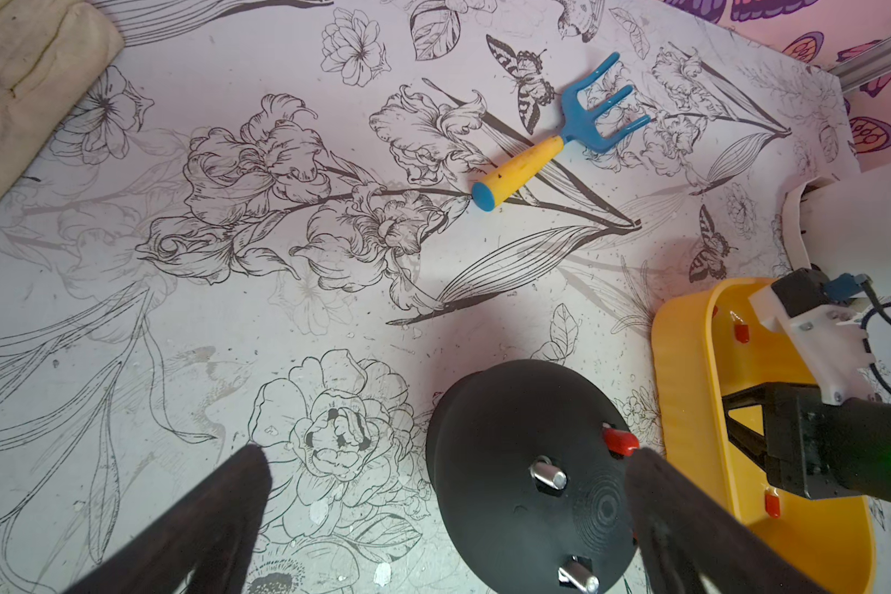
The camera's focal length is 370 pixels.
Prompt: Measure how far the black round dome is from the gripper's fingertips.
[A] 5 centimeters
[B] 2 centimeters
[C] 22 centimeters
[D] 10 centimeters
Response: D

Prompt: Estimate how much forward motion is left before the fingertips draw even with the yellow handle.
[A] 23 centimeters
[B] 6 centimeters
[C] 12 centimeters
[D] 3 centimeters
Response: A

Prompt: what correction lines the end effector up with the yellow handle? horizontal and vertical
[A] 5 centimeters to the right; 1 centimeter up
[B] 5 centimeters to the left; 1 centimeter up
Response: A

